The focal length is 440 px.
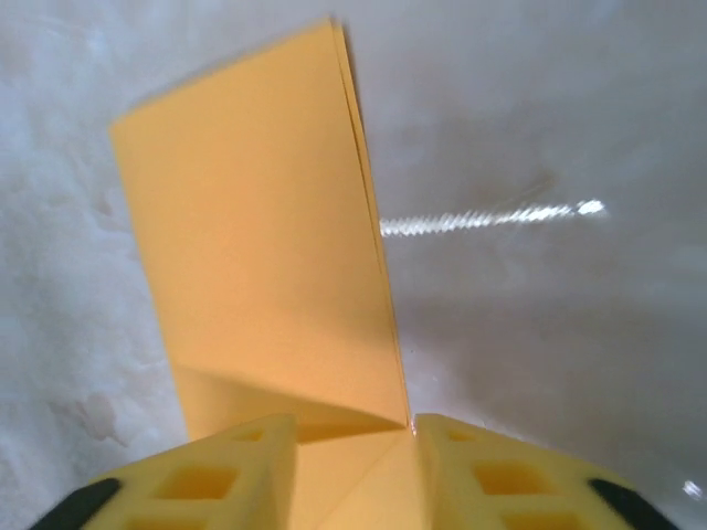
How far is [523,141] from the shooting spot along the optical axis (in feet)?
0.280

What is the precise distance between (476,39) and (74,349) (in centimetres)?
21.9

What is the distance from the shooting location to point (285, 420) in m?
0.085

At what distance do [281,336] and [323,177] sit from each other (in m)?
0.050

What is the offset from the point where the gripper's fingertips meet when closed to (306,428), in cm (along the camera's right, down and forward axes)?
(-1.5, 1.4, 4.1)

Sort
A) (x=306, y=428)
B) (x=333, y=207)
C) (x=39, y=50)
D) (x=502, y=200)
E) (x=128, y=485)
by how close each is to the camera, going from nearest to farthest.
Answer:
(x=128, y=485), (x=502, y=200), (x=333, y=207), (x=306, y=428), (x=39, y=50)

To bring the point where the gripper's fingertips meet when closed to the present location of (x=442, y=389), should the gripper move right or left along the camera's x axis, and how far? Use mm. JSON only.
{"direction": "right", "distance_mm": 21}

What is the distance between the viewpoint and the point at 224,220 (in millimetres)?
134

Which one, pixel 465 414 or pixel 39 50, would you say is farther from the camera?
pixel 39 50

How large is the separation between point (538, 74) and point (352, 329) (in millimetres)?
73

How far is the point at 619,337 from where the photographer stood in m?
0.083

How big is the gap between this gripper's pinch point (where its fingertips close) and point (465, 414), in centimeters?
2.9

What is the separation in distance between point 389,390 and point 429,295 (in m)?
0.030

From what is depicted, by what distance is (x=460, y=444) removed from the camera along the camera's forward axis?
0.244 ft

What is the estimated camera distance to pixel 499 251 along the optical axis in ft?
0.302

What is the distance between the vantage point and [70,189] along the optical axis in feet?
0.584

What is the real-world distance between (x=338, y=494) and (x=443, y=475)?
0.080 metres

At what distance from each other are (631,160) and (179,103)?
12.2 centimetres

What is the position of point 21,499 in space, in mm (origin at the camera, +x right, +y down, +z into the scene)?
(-234, 162, 303)

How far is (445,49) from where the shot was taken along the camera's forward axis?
8.9cm

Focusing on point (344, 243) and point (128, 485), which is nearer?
point (128, 485)

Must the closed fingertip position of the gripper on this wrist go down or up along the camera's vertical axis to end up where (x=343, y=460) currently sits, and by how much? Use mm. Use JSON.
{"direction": "down", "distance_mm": 22}

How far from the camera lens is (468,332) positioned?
0.327 ft

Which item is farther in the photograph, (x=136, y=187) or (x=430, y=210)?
(x=136, y=187)

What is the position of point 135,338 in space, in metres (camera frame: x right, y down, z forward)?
(-0.089, 0.028, 0.176)

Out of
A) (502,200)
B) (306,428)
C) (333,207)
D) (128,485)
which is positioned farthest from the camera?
(306,428)

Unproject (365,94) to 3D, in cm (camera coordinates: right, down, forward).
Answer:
(0.3, -4.1, 10.1)
